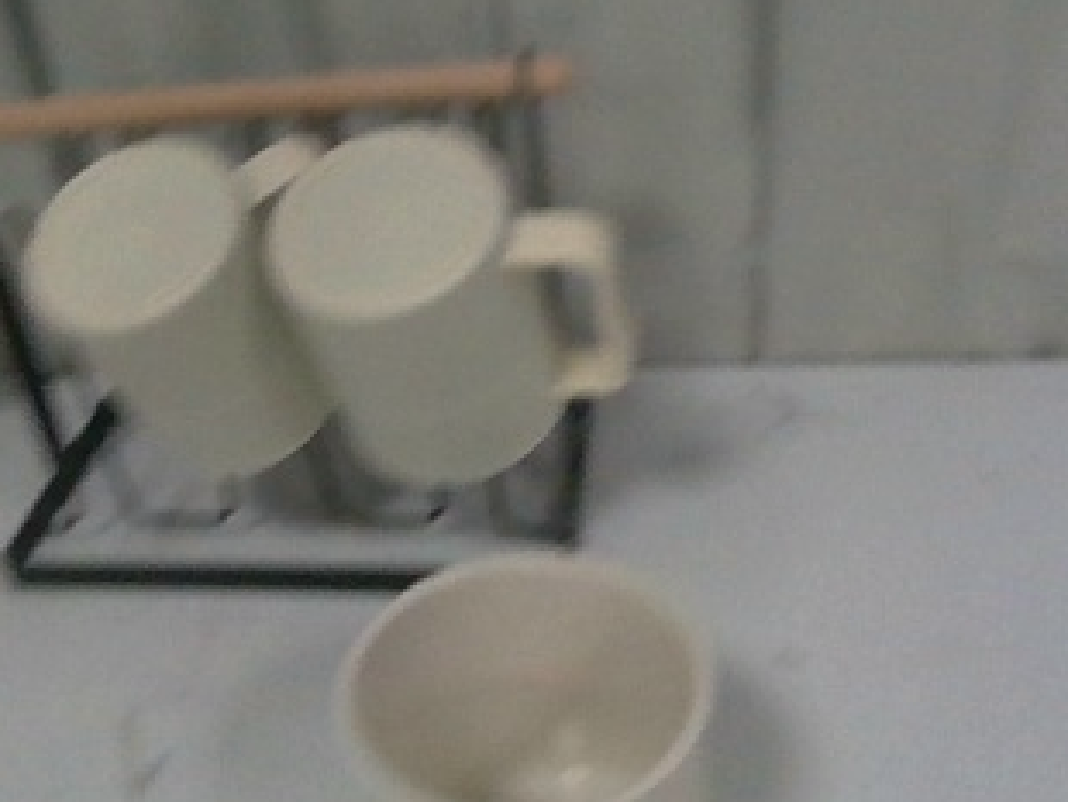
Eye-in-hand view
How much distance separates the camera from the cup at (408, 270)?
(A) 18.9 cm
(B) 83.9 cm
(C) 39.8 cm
C

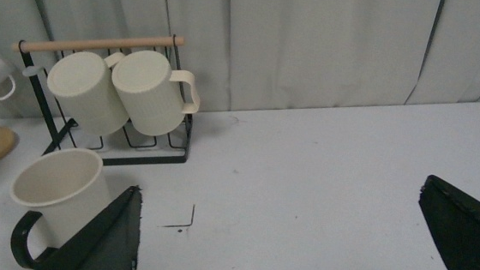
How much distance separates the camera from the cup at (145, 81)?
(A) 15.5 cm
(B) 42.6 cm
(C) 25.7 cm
B

